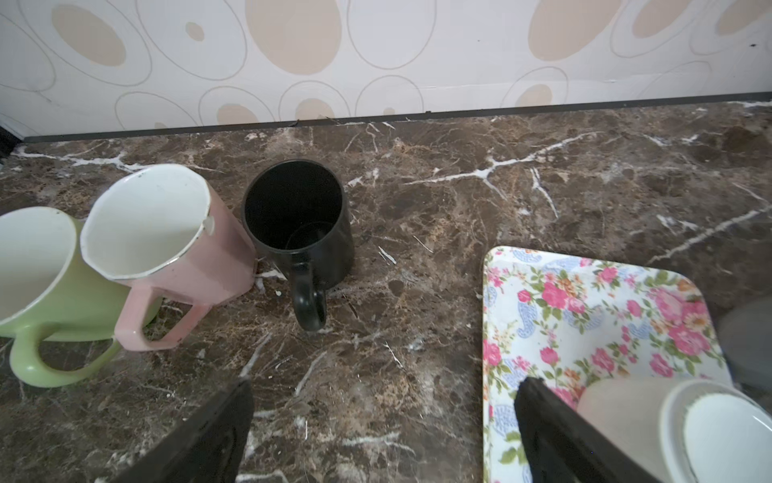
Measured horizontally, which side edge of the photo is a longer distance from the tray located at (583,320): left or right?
left
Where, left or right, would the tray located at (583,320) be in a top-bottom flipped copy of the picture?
right
